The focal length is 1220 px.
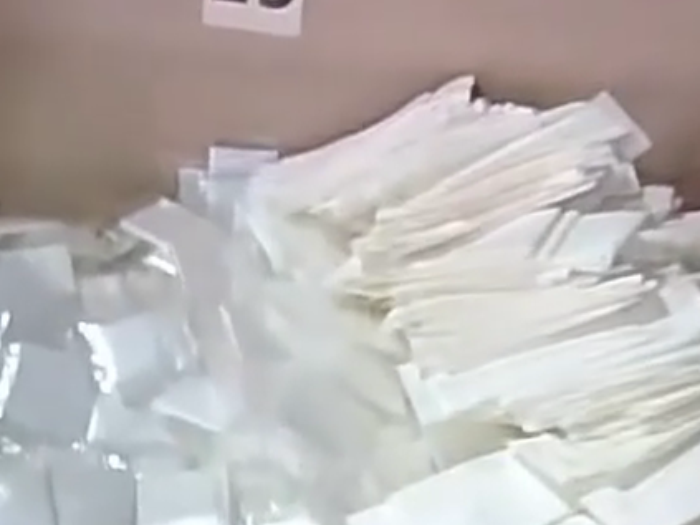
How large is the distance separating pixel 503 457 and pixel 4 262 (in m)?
0.256

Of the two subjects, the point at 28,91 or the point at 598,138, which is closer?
the point at 598,138

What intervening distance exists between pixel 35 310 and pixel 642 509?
0.286 meters

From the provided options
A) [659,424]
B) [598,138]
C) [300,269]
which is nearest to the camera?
[659,424]

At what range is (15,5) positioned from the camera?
654 mm

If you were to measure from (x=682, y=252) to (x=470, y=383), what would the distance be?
0.441ft

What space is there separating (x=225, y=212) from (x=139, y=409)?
143 millimetres

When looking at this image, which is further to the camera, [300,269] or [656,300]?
[300,269]

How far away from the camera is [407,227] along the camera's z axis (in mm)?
568

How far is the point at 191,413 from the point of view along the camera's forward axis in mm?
548

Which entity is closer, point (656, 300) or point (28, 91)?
point (656, 300)

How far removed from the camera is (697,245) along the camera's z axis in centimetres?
57.6

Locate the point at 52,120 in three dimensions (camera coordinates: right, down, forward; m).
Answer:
(-0.167, -0.080, 0.680)

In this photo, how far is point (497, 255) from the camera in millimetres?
557

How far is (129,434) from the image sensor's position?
21.03 inches

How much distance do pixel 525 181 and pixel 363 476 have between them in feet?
0.503

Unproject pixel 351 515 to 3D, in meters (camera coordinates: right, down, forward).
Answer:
(0.001, 0.103, 0.495)

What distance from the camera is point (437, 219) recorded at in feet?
1.849

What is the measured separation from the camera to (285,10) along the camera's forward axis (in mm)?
619

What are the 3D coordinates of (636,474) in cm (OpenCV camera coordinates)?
(10.9, 8.1, 47.0)

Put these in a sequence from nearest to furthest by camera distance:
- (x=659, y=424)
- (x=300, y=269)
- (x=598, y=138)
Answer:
1. (x=659, y=424)
2. (x=598, y=138)
3. (x=300, y=269)

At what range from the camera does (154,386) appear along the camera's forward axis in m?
0.554

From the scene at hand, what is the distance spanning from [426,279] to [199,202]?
0.153 metres
